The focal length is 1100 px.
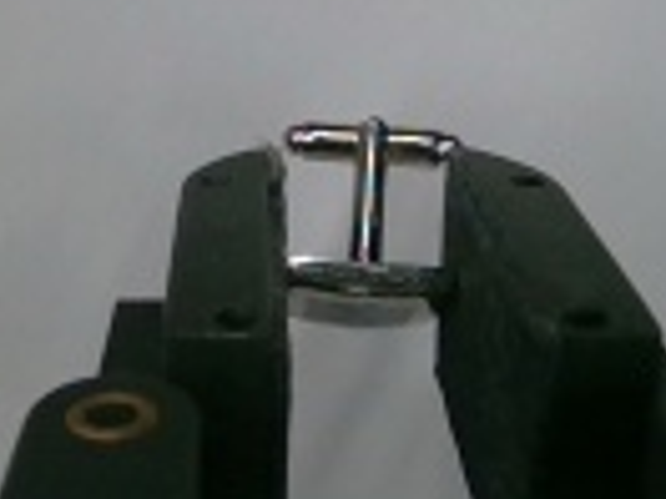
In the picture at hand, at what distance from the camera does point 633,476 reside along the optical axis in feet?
0.262

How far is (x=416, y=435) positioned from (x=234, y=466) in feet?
0.210

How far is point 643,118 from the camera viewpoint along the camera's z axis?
0.147m

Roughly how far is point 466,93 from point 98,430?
89 millimetres

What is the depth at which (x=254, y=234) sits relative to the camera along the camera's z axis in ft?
0.302

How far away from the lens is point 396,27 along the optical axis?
148mm

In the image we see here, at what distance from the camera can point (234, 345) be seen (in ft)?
0.254

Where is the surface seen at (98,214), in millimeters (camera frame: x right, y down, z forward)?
(-31, -5, 143)

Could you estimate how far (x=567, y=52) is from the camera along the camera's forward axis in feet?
0.485

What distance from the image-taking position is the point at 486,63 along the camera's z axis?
0.147 m

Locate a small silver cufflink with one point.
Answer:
(370, 209)

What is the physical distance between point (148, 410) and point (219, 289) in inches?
0.55

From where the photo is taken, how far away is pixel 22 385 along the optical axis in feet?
0.461

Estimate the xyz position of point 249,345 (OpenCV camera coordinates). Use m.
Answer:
(-0.006, 0.007, 0.077)
